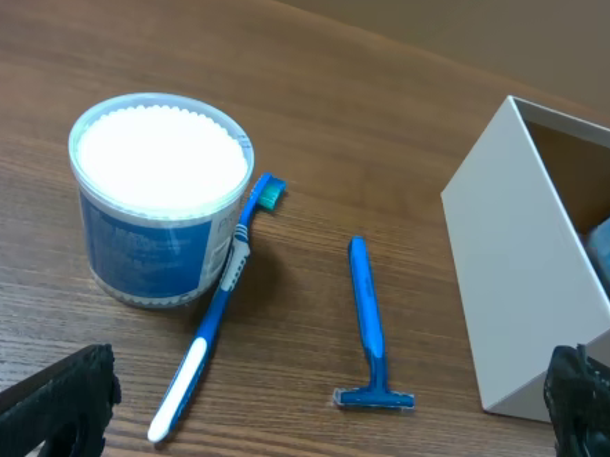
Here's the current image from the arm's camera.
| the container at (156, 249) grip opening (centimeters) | 6.5 |
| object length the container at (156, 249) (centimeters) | 10.8 |
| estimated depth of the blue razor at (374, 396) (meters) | 0.233 |
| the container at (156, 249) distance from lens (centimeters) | 19.7 |
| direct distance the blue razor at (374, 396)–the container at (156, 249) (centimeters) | 13.3 |
